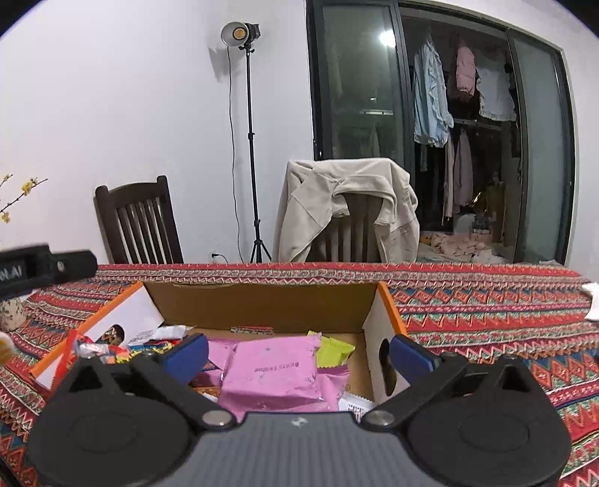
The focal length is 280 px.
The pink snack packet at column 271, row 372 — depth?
176mm

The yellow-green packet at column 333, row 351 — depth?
284mm

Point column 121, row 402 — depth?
53mm

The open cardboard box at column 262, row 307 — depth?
345mm

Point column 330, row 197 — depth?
1051mm

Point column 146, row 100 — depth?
870mm

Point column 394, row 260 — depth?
1078mm

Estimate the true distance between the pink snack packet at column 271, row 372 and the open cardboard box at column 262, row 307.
172mm

